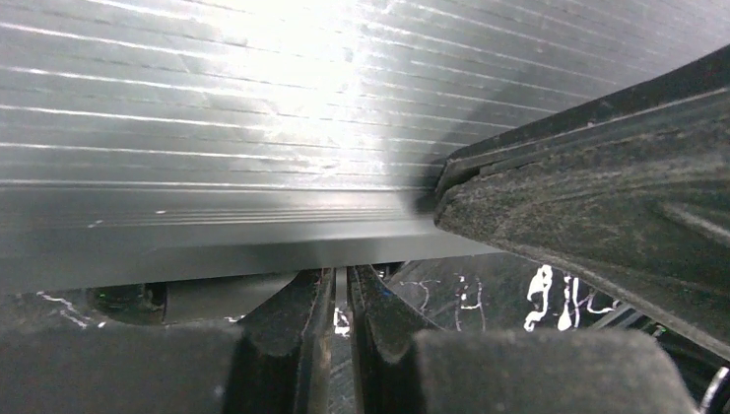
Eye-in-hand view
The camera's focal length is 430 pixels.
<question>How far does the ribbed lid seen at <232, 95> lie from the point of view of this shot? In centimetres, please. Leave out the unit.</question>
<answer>6.6</answer>
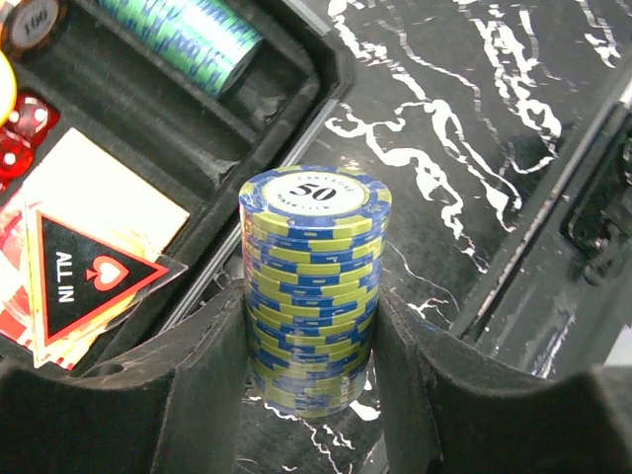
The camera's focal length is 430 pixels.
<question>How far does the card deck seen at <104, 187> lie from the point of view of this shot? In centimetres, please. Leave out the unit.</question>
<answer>19.7</answer>
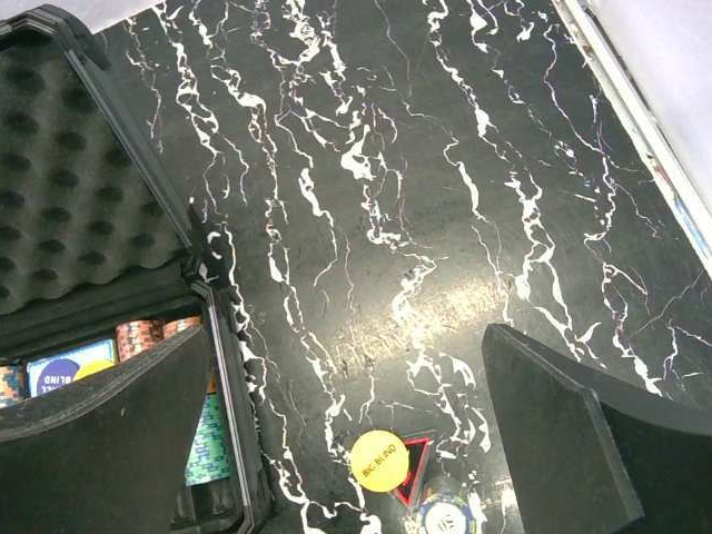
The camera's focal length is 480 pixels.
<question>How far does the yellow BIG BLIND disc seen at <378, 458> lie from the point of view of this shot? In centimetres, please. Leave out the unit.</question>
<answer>39.3</answer>
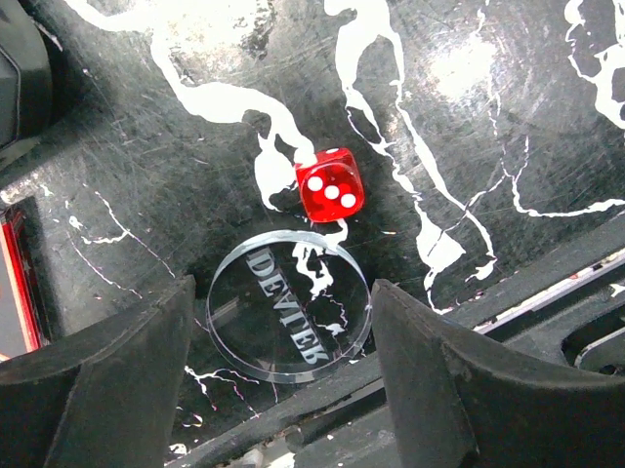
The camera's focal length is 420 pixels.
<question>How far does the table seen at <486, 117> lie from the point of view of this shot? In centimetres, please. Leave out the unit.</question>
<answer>13.3</answer>
